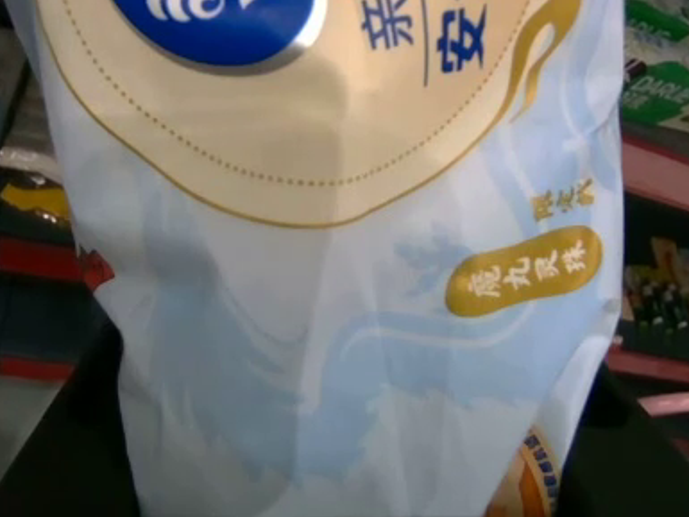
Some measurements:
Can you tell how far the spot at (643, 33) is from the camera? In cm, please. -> around 41.8 cm
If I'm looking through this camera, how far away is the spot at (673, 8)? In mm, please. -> around 467 mm
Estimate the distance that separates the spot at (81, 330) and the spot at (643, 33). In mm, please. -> around 903 mm
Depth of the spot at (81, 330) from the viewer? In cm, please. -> around 97.1 cm
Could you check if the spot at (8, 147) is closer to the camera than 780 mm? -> yes
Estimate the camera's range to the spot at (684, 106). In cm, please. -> around 46.6 cm
